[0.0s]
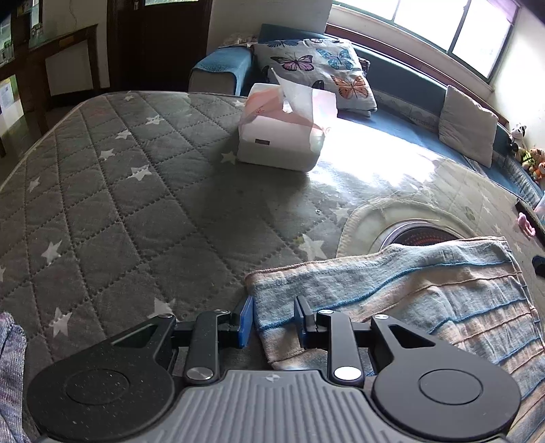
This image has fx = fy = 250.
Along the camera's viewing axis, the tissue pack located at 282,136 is 9.5 in out.
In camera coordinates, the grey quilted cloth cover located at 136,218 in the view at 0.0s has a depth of 7.8 in.
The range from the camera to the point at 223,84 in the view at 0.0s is 34.3 in.
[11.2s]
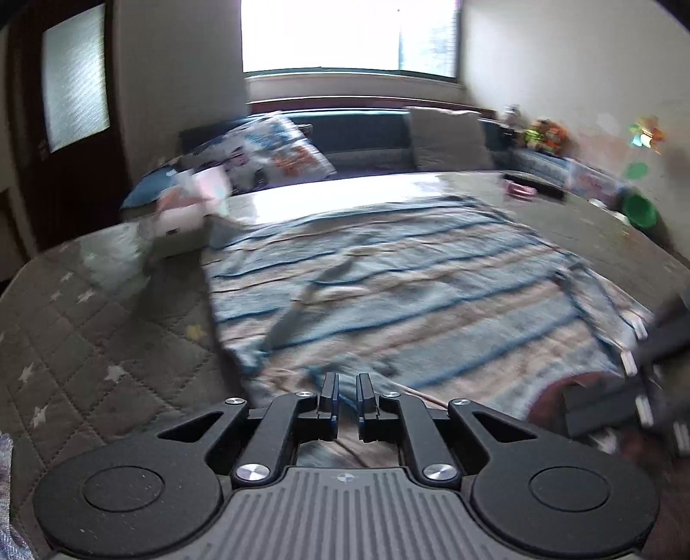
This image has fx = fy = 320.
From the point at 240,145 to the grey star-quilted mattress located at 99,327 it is 53.7 in.
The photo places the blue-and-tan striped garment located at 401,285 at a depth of 11.6 in.
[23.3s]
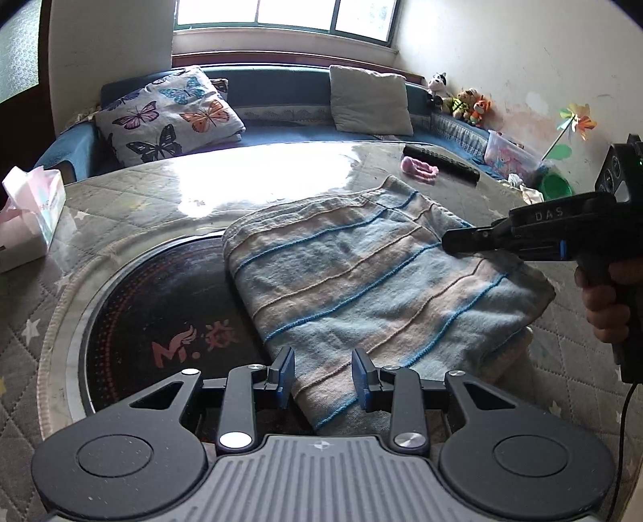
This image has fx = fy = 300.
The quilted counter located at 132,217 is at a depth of 10.9 in.
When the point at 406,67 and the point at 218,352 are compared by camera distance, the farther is the point at 406,67.
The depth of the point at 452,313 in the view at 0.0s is 7.8 in.
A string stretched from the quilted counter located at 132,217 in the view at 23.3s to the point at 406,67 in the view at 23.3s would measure 116.8 in.
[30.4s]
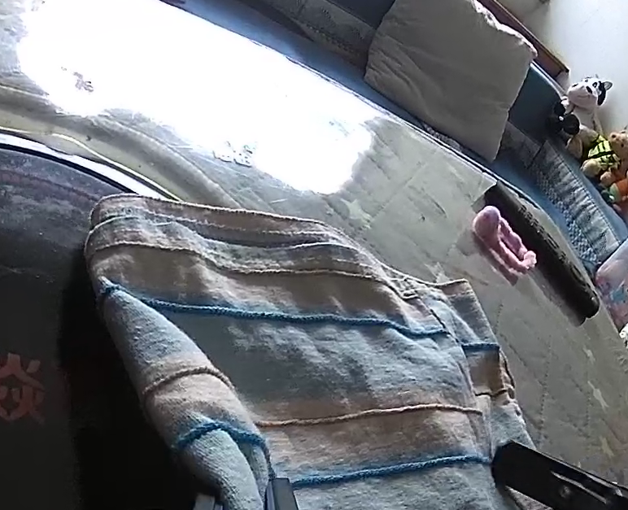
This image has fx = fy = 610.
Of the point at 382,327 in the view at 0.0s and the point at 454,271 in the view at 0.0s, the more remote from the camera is the point at 454,271 in the view at 0.0s.
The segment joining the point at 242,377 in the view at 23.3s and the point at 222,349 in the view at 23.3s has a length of 4.4 in.
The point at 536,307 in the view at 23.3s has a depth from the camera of 7.1 in.
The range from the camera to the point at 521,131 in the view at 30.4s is 88.5 in.
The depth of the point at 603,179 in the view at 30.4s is 84.9 in.
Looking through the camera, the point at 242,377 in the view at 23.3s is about 3.7 in away.
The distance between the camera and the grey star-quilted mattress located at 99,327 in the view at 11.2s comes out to 9.5 in.
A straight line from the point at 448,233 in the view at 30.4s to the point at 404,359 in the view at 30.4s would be 9.0 in long.
